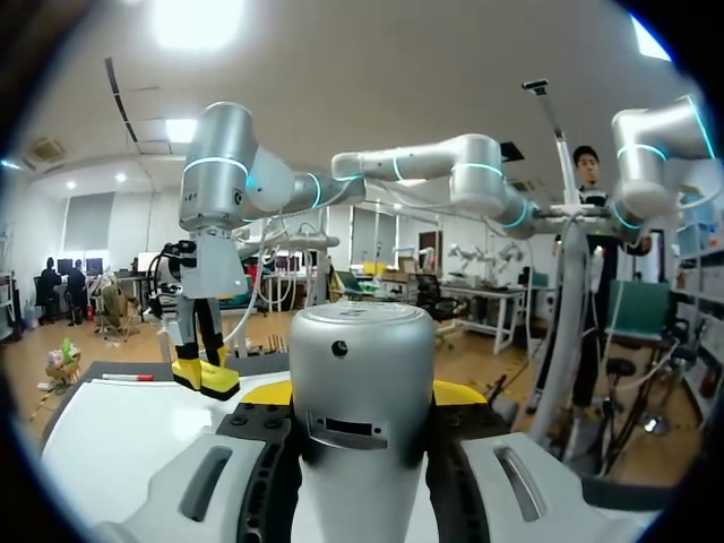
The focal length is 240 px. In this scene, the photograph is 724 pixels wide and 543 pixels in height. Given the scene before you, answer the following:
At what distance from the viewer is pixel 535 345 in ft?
7.386

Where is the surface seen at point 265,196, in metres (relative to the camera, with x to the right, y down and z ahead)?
(-0.162, -0.133, 0.339)

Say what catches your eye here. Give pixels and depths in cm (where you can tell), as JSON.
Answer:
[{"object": "red pen", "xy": [128, 377]}, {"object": "probe", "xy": [362, 408], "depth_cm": 6.4}]

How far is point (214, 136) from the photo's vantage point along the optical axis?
22.5 cm

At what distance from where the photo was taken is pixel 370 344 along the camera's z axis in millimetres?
64

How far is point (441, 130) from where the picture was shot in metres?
2.335

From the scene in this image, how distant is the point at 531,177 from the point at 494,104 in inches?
78.77

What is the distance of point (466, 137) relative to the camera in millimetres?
435

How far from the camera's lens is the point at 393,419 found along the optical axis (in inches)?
2.56

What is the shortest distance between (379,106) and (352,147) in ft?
3.330

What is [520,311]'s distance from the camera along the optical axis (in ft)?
10.862

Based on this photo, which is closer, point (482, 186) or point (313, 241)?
point (482, 186)

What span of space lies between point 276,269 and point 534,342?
4.395 m

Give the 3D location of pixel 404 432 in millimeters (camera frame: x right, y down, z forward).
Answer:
(12, 50, 67)

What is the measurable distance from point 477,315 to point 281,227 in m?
3.138

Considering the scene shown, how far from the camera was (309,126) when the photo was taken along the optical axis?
239.0 centimetres

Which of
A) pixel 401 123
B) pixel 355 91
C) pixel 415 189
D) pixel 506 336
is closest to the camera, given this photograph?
pixel 355 91

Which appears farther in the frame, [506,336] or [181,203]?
[506,336]
